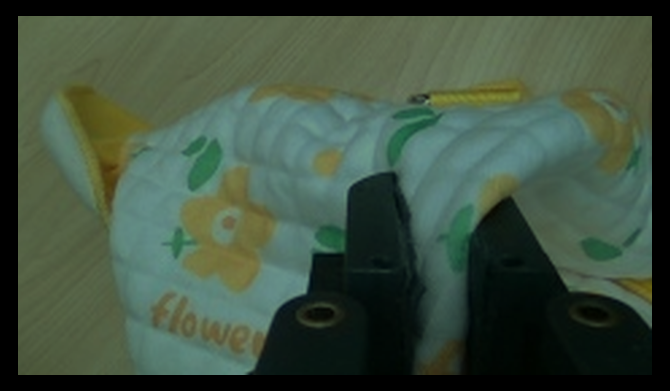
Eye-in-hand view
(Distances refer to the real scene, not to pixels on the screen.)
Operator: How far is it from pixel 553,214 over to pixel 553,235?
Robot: 0.009 metres
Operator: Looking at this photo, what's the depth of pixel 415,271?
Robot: 0.091 metres
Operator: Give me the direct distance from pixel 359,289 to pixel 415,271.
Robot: 0.016 metres
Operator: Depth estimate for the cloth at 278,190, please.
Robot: 0.149 metres
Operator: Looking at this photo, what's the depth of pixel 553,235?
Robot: 0.132 metres
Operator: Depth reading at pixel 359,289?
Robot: 0.078 metres
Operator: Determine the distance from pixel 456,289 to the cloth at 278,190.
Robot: 0.070 metres
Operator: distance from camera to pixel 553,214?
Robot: 0.125 metres
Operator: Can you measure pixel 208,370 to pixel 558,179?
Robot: 0.089 metres
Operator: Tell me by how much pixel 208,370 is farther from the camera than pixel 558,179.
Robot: 0.025 metres
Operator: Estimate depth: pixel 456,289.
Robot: 0.089 metres
